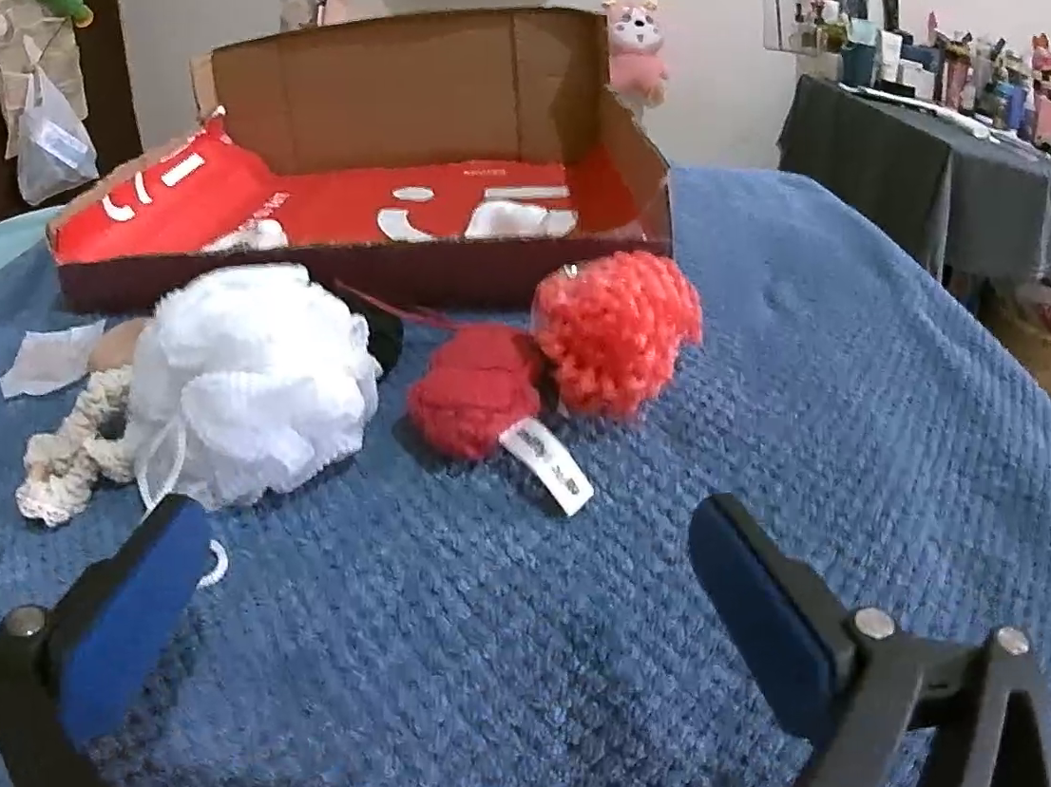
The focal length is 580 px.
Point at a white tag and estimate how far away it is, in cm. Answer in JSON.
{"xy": [556, 458], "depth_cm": 17.8}
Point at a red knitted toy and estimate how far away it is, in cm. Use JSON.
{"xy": [599, 339], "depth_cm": 19.0}
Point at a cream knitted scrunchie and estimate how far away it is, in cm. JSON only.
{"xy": [76, 443], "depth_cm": 18.9}
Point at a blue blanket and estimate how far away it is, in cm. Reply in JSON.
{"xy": [542, 624], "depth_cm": 13.9}
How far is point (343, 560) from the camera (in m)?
0.164
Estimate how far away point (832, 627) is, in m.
0.060
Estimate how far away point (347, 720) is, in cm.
11.8
